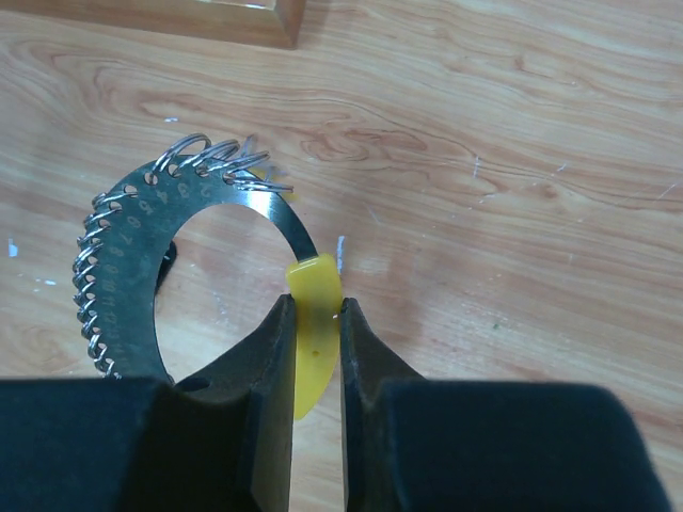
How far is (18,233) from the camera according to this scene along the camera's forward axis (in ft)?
1.03

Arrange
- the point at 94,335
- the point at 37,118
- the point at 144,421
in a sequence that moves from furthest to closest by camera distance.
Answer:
the point at 37,118 > the point at 94,335 > the point at 144,421

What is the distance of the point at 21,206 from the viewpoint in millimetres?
313

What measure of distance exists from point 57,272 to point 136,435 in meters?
0.34

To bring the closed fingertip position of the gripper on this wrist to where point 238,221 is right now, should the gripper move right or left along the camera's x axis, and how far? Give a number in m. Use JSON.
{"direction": "left", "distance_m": 0.062}

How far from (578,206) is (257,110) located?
217mm

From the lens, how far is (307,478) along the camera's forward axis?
0.27 meters

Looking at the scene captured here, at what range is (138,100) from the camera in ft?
0.98

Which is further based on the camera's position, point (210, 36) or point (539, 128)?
point (210, 36)

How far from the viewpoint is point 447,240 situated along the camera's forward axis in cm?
26.4

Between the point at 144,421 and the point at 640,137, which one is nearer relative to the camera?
the point at 144,421

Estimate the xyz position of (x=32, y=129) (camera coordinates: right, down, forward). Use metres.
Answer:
(-0.234, -0.094, 0.314)

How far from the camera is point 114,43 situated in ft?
1.00

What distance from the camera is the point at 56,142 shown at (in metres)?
0.31

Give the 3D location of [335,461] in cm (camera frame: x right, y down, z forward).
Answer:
(-0.2, 13.7, 27.1)

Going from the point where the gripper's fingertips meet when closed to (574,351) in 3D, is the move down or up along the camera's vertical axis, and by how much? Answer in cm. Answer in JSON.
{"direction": "down", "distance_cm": 4.0}

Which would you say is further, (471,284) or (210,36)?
(210,36)

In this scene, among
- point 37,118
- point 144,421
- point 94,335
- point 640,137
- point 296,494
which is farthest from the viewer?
point 37,118

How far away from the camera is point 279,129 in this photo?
28.3 centimetres

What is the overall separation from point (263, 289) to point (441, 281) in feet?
0.39

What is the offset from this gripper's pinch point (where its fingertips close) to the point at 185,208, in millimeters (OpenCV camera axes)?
(-42, -34, -17)

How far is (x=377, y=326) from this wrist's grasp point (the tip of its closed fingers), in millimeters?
127

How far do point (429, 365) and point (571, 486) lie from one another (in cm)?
24.4

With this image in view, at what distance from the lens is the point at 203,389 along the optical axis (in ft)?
0.23

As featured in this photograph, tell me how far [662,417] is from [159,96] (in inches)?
15.21

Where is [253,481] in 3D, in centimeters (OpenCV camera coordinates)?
(-1.3, 3.6, 6.5)
